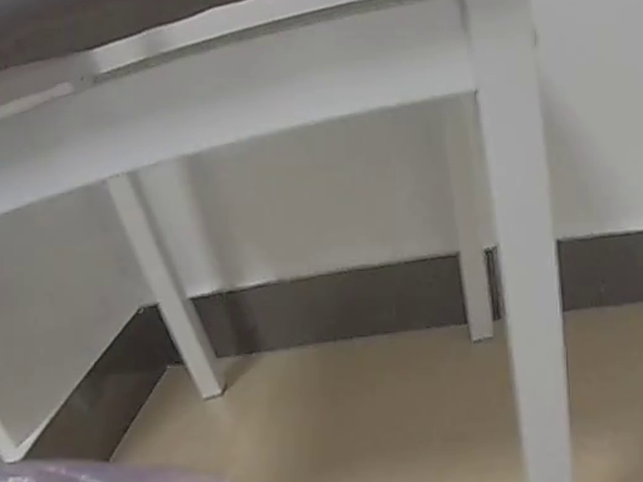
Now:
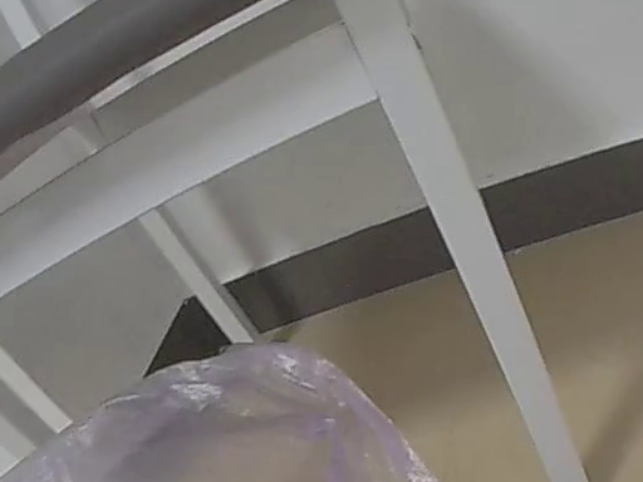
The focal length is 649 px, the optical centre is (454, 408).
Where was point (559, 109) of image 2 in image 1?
[580, 183]
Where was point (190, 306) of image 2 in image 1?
[146, 315]
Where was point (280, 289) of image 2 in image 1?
[245, 317]
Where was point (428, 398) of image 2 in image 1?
[395, 460]
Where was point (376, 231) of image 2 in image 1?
[364, 273]
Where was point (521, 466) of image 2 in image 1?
out of view
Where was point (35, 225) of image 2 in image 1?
[15, 152]
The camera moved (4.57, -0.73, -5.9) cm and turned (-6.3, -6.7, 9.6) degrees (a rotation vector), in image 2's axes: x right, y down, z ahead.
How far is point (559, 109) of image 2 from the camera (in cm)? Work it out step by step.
In image 1: (580, 183)
Lens distortion: too large to triangulate
Depth ≈ 68.1 cm
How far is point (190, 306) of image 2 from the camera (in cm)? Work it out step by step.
In image 1: (146, 315)
Lens distortion: too large to triangulate
Depth ≈ 86.6 cm
